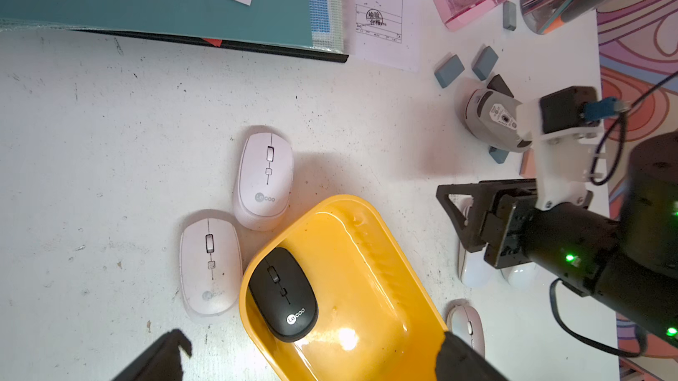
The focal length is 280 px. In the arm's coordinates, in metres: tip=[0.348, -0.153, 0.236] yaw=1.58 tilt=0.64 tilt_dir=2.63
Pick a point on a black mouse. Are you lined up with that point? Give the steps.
Black mouse: at (282, 293)
Going straight down, the gripper lands at: (240, 261)
Offset right in the image ≈ 0.046 m
Offset up in the image ≈ -0.034 m
Image right, in the arm's axes = (cos(yaw), sin(yaw)) = (cos(1.58), sin(1.58)) = (-0.009, 1.000)
Image up, in the arm's axes = (-sin(yaw), cos(yaw)) = (-1.000, -0.009)
Move = offset right × image right + offset up × image up = 0.046 × (-0.009, 1.000) + (-0.034) × (-1.000, -0.009) = (0.034, 0.046) m
Goal = tip + move = (0.348, -0.153) + (0.034, 0.046) = (0.382, -0.107) m
Distance to move = √(0.034² + 0.046²) = 0.057 m
Lined up (within 0.02 m)? 0.057 ≥ 0.02, so no
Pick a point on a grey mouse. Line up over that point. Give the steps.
Grey mouse: at (491, 119)
Going straight down, the gripper lands at: (240, 261)
Offset right in the image ≈ 0.340 m
Offset up in the image ≈ 0.164 m
Image right, in the arm's axes = (cos(yaw), sin(yaw)) = (cos(1.58), sin(1.58)) = (-0.009, 1.000)
Image up, in the arm's axes = (-sin(yaw), cos(yaw)) = (-1.000, -0.009)
Move = offset right × image right + offset up × image up = 0.340 × (-0.009, 1.000) + 0.164 × (-1.000, -0.009) = (-0.167, 0.339) m
Goal = tip + move = (0.348, -0.153) + (-0.167, 0.339) = (0.181, 0.186) m
Distance to move = √((-0.167)² + 0.339²) = 0.378 m
Lined up before moving (within 0.02 m)? 0.378 ≥ 0.02, so no
